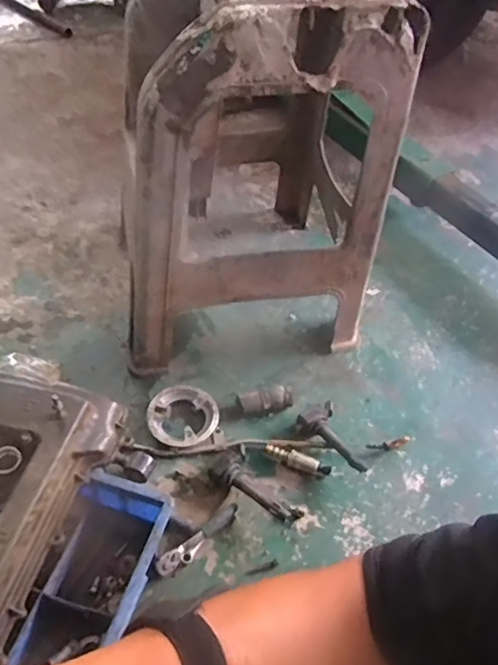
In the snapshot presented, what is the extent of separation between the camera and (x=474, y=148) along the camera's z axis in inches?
59.50

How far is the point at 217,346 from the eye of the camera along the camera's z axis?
3.395ft

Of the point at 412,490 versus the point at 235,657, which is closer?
the point at 235,657

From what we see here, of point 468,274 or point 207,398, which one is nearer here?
point 207,398

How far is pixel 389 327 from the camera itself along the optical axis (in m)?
1.10

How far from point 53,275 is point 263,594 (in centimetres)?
96.7

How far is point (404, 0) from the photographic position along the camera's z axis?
2.129 ft

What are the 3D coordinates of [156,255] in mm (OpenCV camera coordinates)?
(-140, -116, 800)

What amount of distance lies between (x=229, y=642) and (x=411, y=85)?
26.78 inches

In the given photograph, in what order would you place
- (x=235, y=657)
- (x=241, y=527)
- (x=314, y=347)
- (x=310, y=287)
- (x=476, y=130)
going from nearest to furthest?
(x=235, y=657) < (x=241, y=527) < (x=310, y=287) < (x=314, y=347) < (x=476, y=130)

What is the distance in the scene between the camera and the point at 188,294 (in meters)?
0.85

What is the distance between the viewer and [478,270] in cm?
122.8

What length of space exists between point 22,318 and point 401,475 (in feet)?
2.45

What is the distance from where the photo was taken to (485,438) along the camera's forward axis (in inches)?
37.56

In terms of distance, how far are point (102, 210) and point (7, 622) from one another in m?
0.87

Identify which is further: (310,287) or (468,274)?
(468,274)

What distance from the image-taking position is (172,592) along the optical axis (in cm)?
75.1

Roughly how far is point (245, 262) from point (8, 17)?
5.201ft

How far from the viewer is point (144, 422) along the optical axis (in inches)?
35.83

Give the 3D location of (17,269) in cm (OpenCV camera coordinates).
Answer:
(-48.1, -13.2, 110.3)

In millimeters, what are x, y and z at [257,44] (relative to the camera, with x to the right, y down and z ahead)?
(10, -342, 629)

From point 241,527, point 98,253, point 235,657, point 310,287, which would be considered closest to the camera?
point 235,657

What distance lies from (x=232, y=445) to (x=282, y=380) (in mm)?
171
